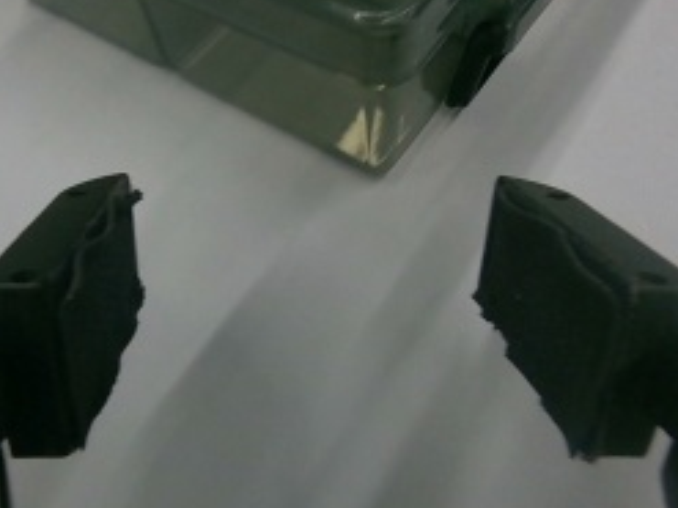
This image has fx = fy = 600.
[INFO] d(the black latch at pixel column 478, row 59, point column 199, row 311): 77 millimetres
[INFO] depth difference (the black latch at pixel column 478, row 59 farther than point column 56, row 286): 54 millimetres
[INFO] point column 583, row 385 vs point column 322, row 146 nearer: Point column 583, row 385
